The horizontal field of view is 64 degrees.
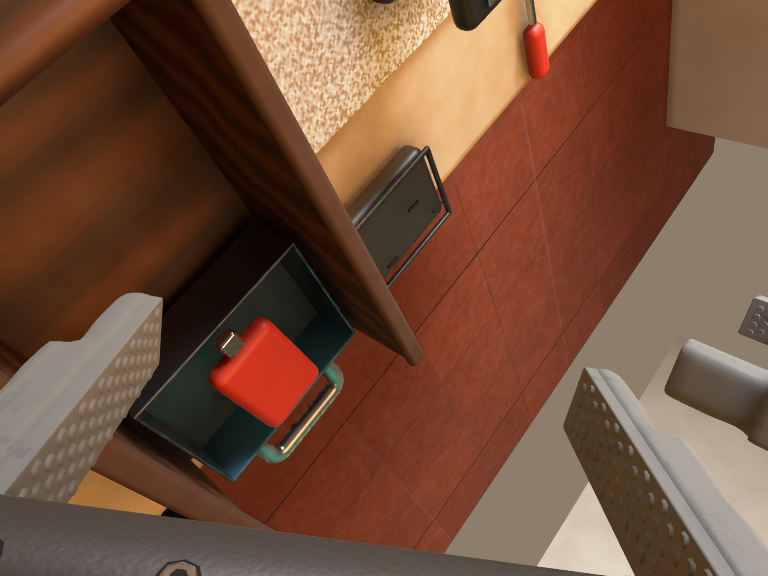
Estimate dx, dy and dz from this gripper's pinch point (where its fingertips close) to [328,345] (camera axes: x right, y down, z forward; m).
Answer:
(-0.046, 0.030, 0.375)

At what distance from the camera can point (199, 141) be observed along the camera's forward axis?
1.408 feet

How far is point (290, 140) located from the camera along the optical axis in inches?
13.09

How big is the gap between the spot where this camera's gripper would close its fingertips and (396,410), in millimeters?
2479

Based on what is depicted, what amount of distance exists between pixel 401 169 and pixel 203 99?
266 millimetres

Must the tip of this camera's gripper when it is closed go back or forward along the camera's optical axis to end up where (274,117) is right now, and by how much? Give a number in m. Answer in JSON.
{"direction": "forward", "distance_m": 0.155}

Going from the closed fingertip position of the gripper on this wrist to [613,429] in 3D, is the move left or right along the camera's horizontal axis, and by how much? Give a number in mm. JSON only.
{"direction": "right", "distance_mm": 56}

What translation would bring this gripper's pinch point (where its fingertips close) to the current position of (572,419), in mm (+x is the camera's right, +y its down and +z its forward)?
(53, 15, 1)

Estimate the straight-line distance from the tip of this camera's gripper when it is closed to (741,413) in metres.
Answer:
0.125

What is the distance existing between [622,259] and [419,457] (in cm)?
207.9

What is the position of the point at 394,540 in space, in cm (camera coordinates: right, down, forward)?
(5.3, 126.9, 307.8)

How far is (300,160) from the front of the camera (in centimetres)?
34.3

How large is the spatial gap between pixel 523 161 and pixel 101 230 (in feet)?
7.782

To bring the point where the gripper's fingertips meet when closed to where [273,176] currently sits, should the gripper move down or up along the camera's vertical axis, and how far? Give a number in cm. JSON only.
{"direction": "up", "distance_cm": 9.1}

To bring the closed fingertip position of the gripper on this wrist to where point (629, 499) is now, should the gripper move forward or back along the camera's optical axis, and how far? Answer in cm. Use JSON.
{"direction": "back", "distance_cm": 3.3}

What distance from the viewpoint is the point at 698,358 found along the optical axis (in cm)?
20.5

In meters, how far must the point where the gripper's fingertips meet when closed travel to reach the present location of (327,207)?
0.223

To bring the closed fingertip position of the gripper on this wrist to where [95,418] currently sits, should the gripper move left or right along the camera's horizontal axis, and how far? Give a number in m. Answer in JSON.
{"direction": "left", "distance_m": 0.053}

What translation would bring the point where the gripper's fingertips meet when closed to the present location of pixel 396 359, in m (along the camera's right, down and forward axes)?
(0.053, 0.264, 2.272)

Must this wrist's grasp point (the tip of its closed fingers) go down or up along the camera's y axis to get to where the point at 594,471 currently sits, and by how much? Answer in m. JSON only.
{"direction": "down", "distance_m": 0.023}
